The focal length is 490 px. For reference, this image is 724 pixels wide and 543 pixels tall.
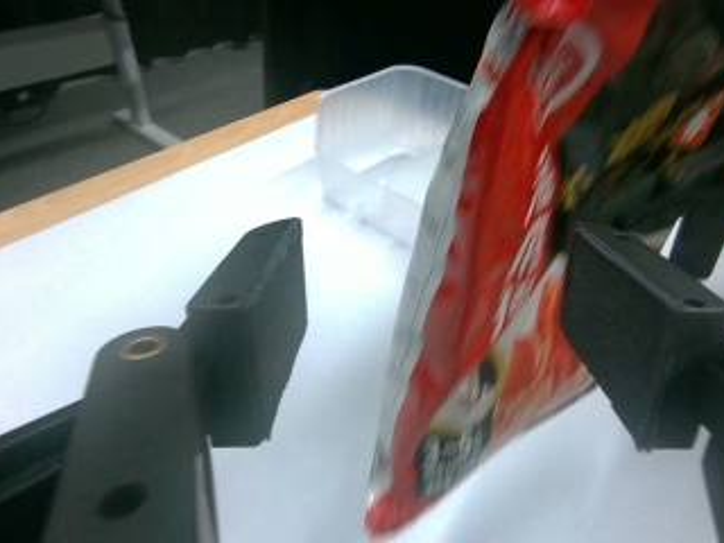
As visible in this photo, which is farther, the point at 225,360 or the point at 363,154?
the point at 363,154

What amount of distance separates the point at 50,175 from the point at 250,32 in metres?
1.347

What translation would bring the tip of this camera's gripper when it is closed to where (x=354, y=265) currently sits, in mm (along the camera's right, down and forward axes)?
(-19, 0, 297)

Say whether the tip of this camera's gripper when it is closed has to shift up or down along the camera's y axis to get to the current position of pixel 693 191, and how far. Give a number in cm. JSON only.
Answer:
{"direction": "up", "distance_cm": 2.4}

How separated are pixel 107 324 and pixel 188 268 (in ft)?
0.233

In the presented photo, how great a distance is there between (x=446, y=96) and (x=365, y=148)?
0.093 m

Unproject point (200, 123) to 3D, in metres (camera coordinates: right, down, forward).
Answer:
(-0.602, -0.557, 1.896)

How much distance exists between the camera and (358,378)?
32.1 centimetres

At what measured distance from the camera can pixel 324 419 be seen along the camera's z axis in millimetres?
300

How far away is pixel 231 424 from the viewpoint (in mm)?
83

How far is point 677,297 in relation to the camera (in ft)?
0.244

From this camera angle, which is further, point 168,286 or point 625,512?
point 168,286

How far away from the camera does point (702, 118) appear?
151mm

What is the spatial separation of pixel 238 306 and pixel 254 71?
2473mm

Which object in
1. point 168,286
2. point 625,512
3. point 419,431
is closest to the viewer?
point 419,431

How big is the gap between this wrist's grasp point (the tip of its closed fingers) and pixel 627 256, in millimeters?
41

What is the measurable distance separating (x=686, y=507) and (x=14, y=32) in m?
1.871

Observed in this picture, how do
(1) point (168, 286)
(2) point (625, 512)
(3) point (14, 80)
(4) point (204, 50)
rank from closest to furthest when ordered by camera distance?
1. (2) point (625, 512)
2. (1) point (168, 286)
3. (3) point (14, 80)
4. (4) point (204, 50)

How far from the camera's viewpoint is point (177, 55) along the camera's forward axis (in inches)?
90.93

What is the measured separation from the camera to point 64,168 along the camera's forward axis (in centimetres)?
162.7

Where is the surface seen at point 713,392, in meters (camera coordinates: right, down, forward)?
(0.055, 0.019, 0.072)

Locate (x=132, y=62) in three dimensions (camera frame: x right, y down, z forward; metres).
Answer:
(-0.736, -0.676, 1.643)

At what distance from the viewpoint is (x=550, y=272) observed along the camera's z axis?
15.4 cm

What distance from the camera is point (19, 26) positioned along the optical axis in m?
1.790

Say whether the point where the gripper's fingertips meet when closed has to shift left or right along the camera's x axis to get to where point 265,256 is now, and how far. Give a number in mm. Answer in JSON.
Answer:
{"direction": "left", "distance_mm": 31}

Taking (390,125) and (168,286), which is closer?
(168,286)
